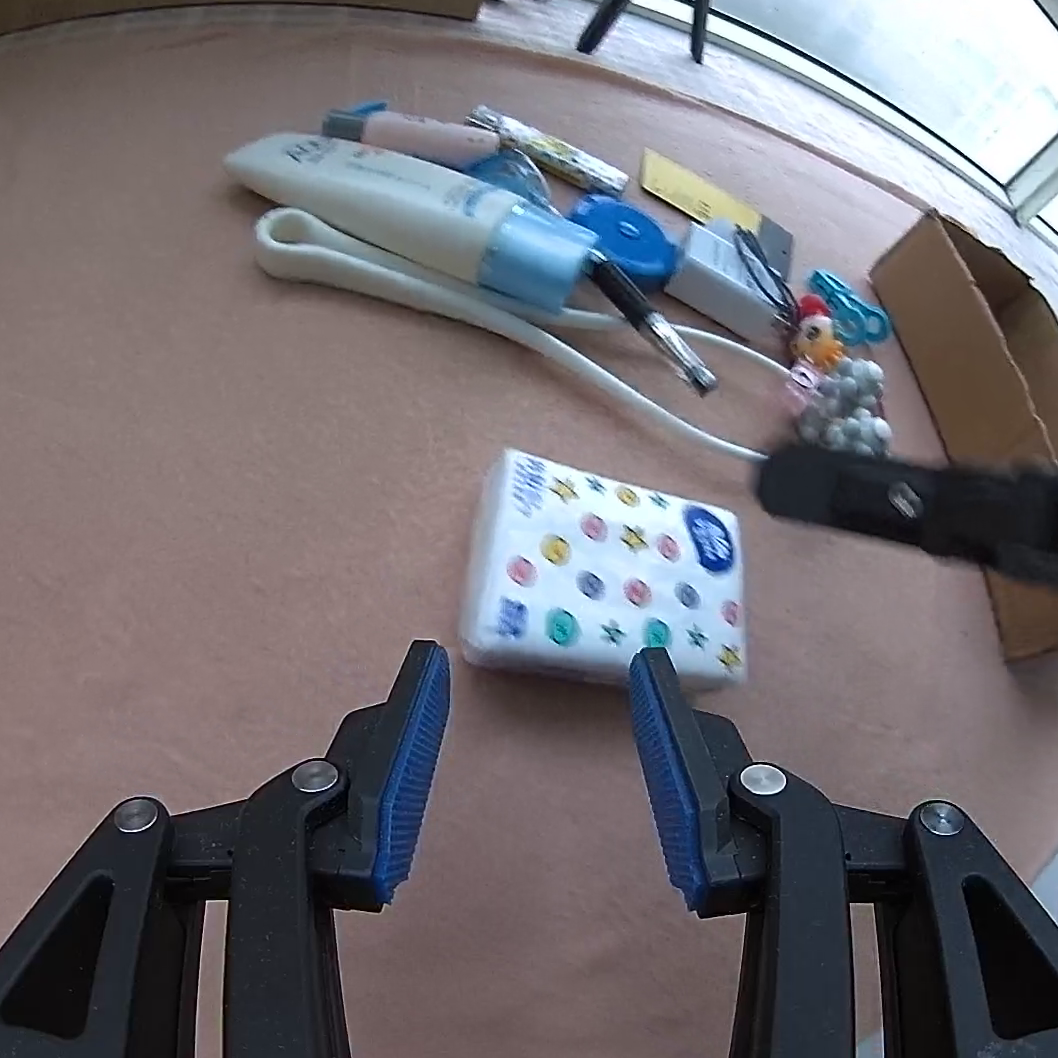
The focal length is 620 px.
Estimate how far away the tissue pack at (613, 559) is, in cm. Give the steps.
Actual size ≈ 5.3 cm
Opposite edges: (599, 680), (623, 482)
Apparent size = √((623 - 599)² + (680 - 482)²) = 199 px
Depth = focal length × actual size / apparent size = 620 × 5.3 / 199 = 16.5 cm
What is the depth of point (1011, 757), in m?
0.212
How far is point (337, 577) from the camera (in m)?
0.151
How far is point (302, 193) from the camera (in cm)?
18.1
